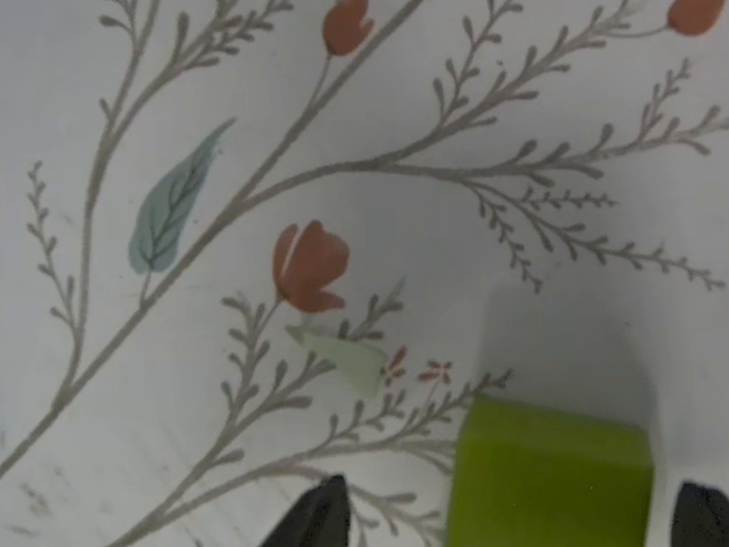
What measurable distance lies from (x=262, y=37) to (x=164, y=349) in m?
0.058

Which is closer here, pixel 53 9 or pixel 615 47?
pixel 615 47

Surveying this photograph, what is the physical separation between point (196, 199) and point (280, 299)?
0.078 ft

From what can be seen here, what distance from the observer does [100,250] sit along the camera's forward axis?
13.8 cm

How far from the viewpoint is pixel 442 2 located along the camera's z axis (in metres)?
0.107

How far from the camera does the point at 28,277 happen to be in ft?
0.472

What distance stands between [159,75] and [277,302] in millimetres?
46

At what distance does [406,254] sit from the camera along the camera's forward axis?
116 millimetres

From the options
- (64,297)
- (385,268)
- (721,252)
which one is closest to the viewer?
(721,252)

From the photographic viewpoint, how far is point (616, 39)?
0.319 feet

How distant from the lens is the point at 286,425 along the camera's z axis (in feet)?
0.421

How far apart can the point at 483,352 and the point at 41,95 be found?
98 millimetres

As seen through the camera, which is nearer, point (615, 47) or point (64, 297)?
point (615, 47)

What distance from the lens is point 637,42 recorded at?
0.096 m

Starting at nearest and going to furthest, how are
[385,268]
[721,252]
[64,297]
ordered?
[721,252], [385,268], [64,297]

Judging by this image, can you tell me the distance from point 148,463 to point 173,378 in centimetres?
1.6

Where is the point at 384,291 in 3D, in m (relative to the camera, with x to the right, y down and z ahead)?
(0.004, 0.002, 0.118)

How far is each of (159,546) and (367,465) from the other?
43mm

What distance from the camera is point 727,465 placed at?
101mm

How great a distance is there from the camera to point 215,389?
132 mm

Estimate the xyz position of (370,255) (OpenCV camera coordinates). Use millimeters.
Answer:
(2, -4, 118)

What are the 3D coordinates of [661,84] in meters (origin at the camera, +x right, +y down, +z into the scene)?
(0.050, -0.029, 0.096)

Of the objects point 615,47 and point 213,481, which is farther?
point 213,481
